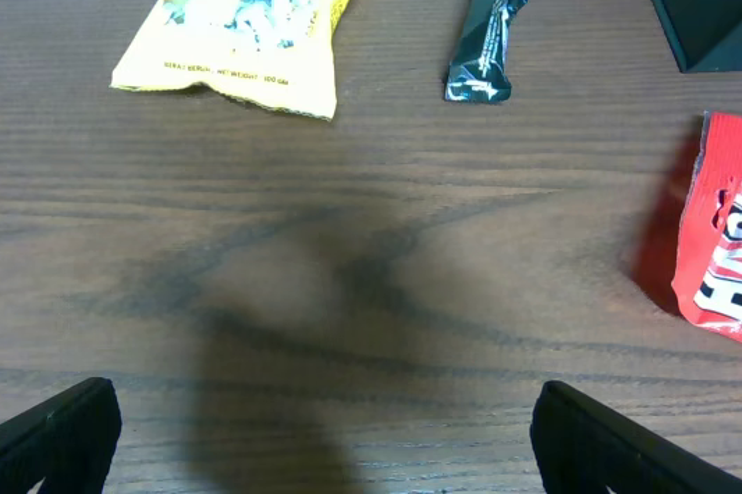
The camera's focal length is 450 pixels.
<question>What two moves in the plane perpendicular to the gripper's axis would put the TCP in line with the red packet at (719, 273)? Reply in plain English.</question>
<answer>Move the gripper 16.5 cm to the right and 2.0 cm down.</answer>
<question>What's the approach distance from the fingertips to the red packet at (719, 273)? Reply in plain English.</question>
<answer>9.1 cm more.</answer>
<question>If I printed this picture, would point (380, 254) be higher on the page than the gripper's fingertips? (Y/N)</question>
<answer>Y.</answer>
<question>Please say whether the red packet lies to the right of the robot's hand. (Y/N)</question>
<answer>Y</answer>
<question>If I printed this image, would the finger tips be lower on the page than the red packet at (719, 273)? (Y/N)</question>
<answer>Y.</answer>
